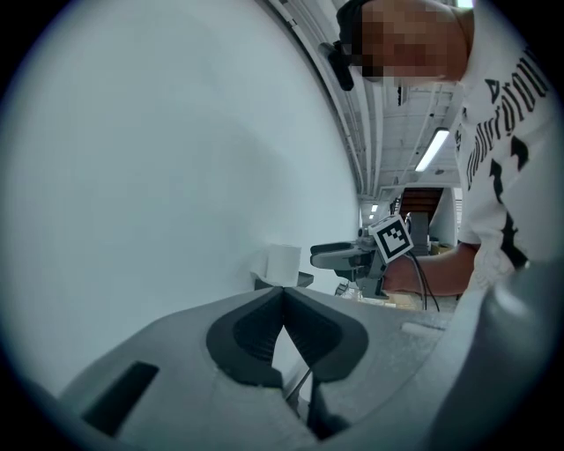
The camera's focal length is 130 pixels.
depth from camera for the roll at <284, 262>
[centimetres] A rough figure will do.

approx. 31 centimetres

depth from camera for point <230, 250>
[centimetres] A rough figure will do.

approx. 27 centimetres

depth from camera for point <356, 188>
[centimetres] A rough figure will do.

approx. 312 centimetres

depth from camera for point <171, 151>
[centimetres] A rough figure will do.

approx. 16 centimetres

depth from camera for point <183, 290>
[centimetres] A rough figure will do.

approx. 18 centimetres

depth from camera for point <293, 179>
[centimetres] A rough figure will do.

approx. 48 centimetres

